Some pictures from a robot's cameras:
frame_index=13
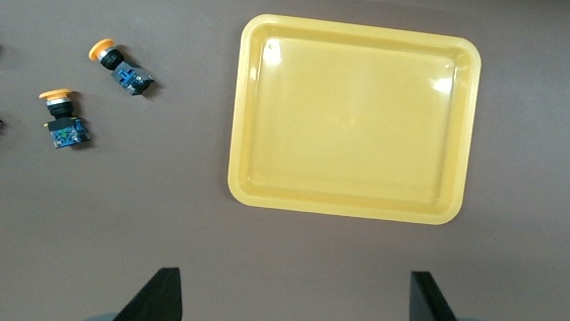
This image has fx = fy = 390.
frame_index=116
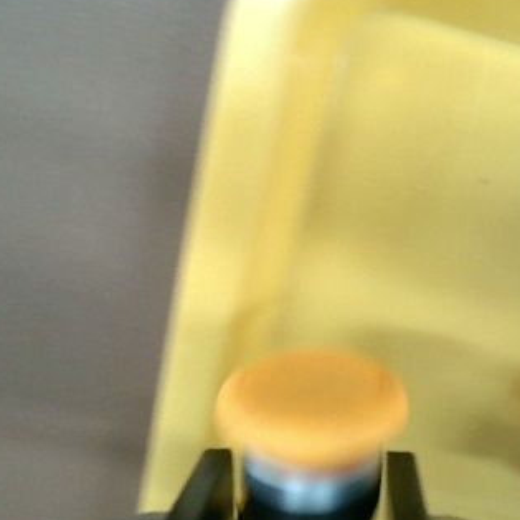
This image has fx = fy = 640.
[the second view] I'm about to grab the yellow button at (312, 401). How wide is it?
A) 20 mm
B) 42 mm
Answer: B
